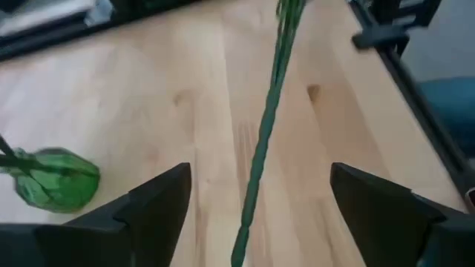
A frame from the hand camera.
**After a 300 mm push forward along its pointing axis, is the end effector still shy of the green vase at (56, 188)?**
No.

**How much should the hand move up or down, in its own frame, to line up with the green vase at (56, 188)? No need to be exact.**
Down by 8 cm.

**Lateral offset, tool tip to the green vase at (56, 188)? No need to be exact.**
Left by 20 cm.

